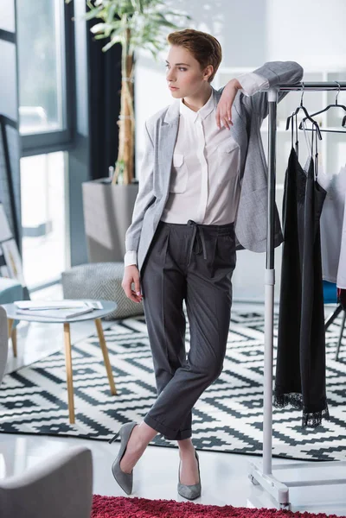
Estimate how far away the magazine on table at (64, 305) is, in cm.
561.6
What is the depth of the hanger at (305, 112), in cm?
402.7
